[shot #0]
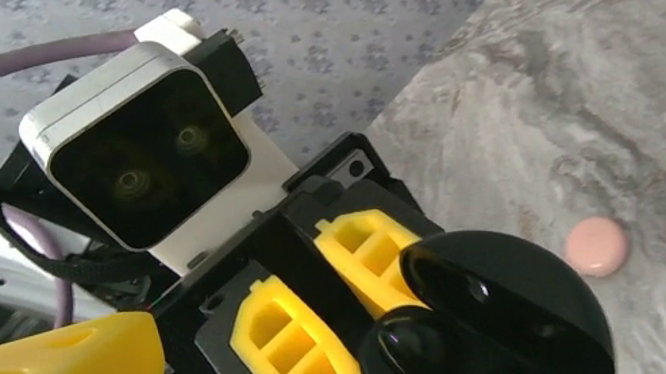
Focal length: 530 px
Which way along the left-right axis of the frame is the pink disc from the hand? right
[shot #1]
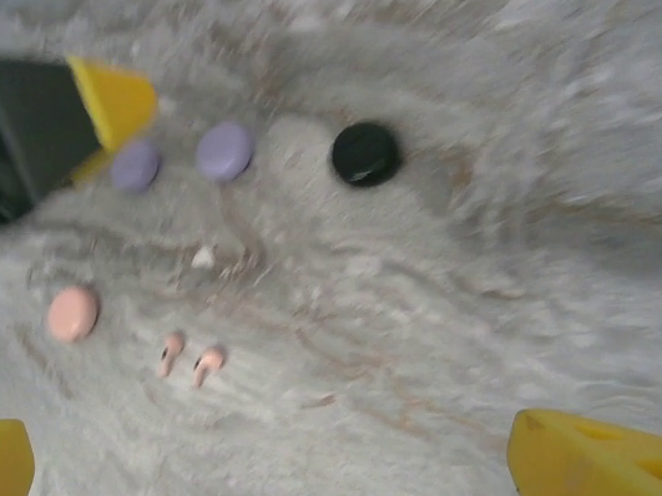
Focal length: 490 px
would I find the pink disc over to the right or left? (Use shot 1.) left
